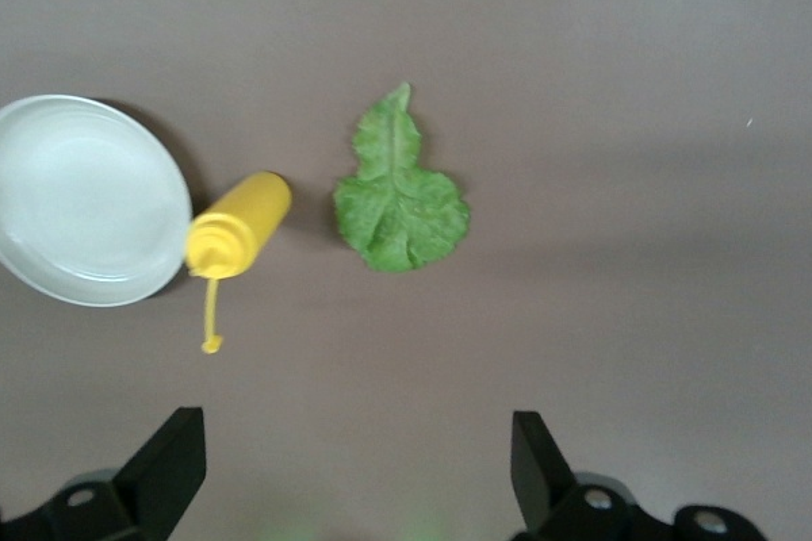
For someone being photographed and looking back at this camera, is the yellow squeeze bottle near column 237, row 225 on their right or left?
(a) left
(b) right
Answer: b
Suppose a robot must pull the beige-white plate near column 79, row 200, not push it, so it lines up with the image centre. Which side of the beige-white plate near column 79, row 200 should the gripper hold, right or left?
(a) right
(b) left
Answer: a
